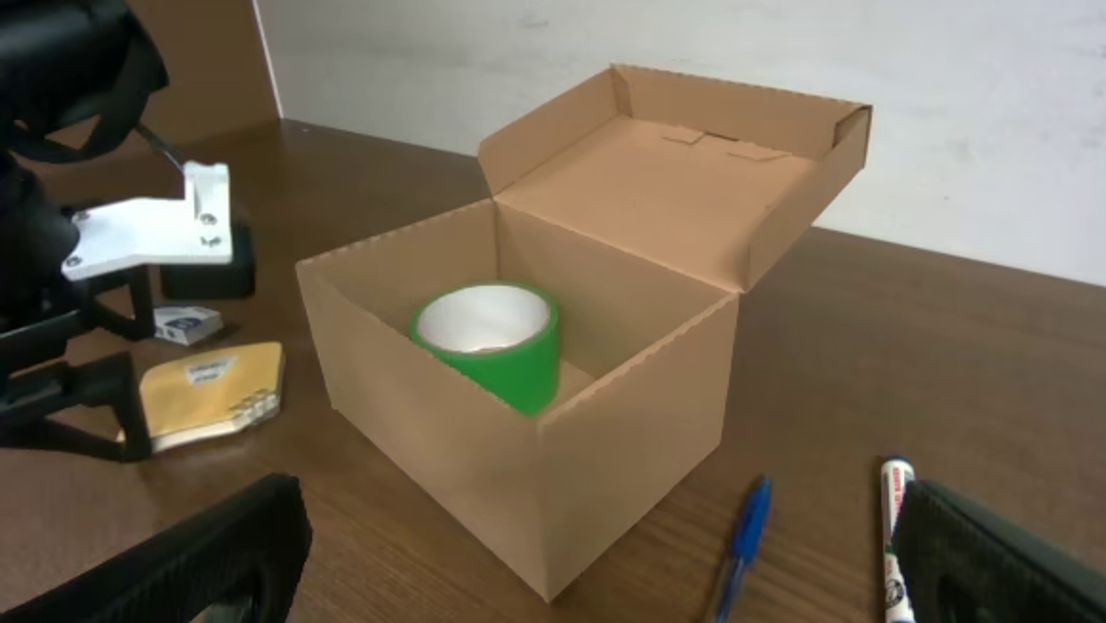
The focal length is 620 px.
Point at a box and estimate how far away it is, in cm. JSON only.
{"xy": [667, 176], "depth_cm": 40.3}
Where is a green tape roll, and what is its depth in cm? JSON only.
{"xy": [484, 326], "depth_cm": 38.8}
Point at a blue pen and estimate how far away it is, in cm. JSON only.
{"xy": [747, 540], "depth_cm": 28.8}
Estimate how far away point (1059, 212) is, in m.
0.51
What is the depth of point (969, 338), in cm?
44.6
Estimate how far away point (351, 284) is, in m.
0.35
